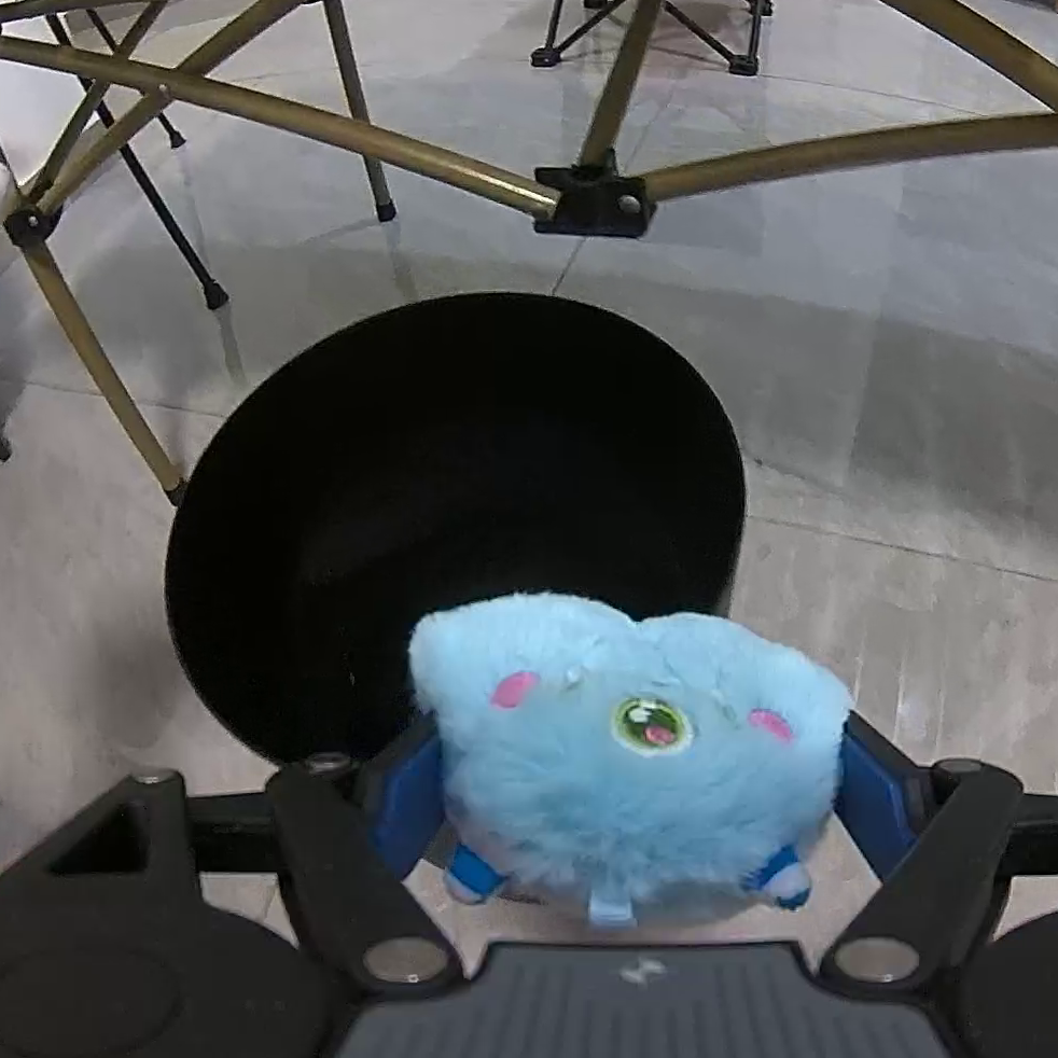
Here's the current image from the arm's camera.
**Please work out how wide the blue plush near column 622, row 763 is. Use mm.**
59 mm

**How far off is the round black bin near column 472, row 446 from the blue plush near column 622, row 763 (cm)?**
31.2 cm

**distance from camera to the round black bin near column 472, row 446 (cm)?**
39.7 cm

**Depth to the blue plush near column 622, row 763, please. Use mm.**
107 mm

